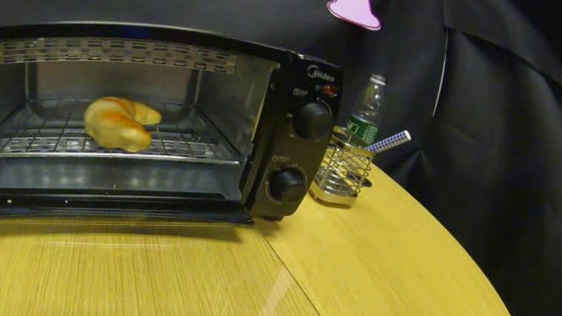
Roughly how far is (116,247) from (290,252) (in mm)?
160

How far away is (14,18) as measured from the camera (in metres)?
0.378

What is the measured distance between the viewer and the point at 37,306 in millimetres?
129

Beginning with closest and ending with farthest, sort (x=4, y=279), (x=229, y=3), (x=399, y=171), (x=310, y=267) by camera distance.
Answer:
1. (x=4, y=279)
2. (x=310, y=267)
3. (x=229, y=3)
4. (x=399, y=171)

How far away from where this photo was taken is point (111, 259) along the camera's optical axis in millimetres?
199

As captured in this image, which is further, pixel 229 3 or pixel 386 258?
pixel 229 3

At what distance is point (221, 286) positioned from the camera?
0.216m

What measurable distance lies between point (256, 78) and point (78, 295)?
22.9 centimetres

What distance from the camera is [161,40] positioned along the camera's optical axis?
0.189 m

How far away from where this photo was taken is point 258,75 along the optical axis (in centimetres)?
24.7

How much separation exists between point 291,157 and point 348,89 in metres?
0.574

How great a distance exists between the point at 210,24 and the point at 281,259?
21.04 inches

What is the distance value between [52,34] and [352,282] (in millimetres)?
330

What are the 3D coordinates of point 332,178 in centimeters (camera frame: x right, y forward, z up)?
(6.8, 40.8, -2.6)

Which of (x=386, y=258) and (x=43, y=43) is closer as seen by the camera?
(x=43, y=43)

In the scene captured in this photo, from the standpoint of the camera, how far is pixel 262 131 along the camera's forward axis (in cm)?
25.8

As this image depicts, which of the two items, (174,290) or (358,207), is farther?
(358,207)

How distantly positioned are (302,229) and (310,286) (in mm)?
91

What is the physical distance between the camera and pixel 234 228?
296mm

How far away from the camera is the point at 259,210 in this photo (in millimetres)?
293

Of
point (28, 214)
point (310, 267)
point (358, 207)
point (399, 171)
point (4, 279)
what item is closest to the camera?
point (4, 279)

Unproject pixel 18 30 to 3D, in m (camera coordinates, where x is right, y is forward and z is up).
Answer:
(-0.147, 0.137, 0.110)

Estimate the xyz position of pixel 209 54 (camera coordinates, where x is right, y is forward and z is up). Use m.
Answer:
(-0.045, 0.223, 0.089)
